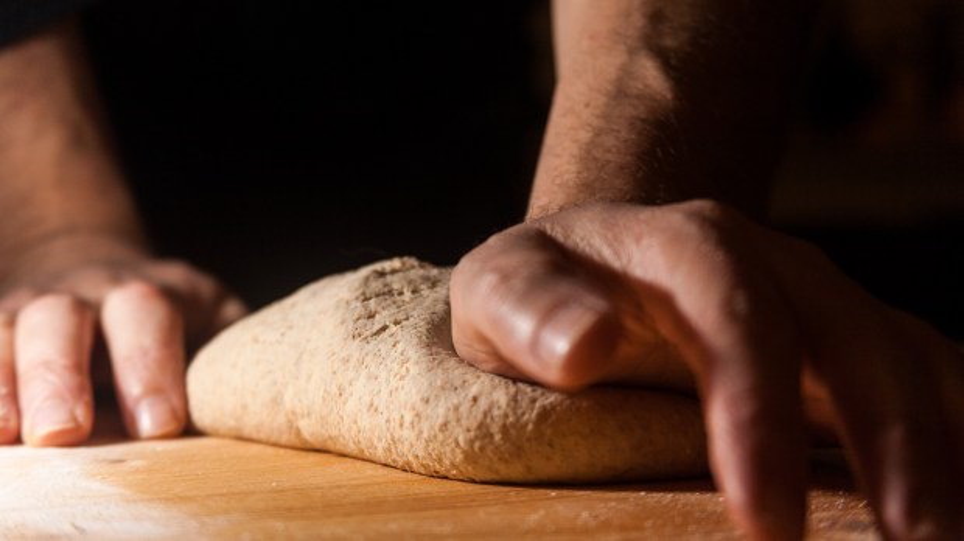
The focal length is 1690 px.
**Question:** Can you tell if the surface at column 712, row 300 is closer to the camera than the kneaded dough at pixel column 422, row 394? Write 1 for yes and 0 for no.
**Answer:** 1

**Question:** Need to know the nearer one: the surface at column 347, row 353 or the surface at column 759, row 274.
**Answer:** the surface at column 759, row 274

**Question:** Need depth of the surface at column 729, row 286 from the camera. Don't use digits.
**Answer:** five hundred thirty millimetres

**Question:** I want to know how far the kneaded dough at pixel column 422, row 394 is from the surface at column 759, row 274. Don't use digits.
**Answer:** one hundred sixty-nine millimetres

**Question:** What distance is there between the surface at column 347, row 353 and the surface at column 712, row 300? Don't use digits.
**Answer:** two hundred twenty-nine millimetres

